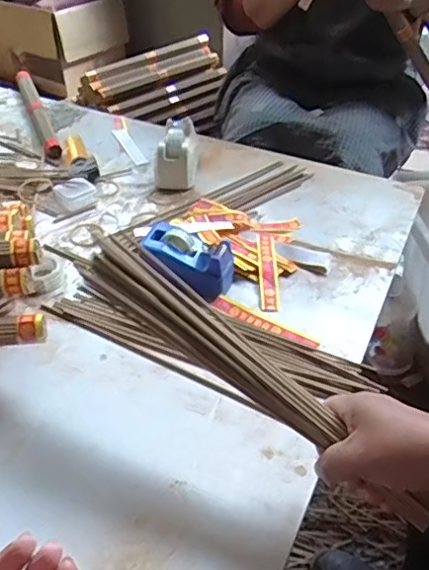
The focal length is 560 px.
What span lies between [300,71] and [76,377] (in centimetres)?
77.8

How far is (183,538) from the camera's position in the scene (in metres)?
0.42

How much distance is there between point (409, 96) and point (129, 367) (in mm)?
783

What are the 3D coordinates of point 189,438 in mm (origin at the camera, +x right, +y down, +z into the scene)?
(-21, 131, 483)

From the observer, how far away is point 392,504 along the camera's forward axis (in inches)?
14.95

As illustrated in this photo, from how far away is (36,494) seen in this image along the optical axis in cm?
44.6

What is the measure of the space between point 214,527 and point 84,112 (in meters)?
0.74

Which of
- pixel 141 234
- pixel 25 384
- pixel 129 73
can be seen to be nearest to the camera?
pixel 25 384

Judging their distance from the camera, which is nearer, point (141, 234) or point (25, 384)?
point (25, 384)

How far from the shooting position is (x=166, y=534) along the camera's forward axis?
421 millimetres

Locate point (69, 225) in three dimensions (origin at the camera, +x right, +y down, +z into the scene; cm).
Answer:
(-18.4, -7.6, 72.4)

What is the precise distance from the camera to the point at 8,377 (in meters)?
0.53

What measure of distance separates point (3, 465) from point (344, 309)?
362mm

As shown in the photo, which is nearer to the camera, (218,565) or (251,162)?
(218,565)

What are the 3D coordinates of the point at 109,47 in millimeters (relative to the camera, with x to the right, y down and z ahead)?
(-366, -826, 1976)

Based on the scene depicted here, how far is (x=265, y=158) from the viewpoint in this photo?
2.792 feet

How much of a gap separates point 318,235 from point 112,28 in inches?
62.27

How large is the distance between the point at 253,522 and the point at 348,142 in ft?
2.03

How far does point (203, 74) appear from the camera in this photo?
1.25m

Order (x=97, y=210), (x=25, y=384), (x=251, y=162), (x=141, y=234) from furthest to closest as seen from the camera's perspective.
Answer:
(x=251, y=162)
(x=97, y=210)
(x=141, y=234)
(x=25, y=384)

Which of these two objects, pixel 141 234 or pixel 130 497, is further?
pixel 141 234

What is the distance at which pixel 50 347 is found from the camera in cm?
56.2

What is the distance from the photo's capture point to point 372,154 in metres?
0.89
